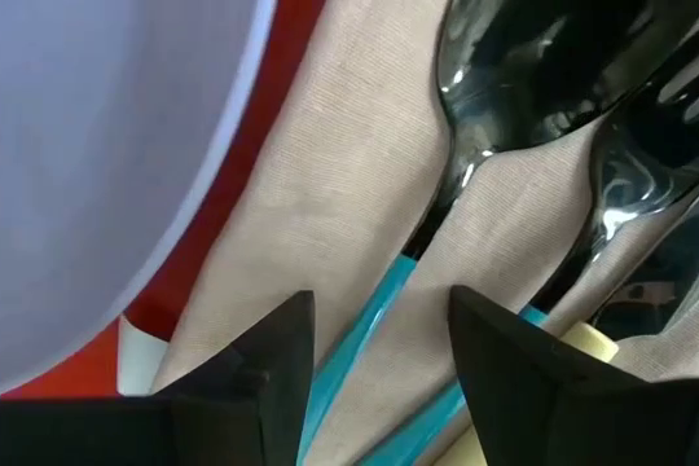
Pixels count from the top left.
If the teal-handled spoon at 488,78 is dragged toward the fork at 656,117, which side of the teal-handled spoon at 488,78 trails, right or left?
left
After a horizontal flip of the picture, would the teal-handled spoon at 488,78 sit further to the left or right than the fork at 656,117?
right
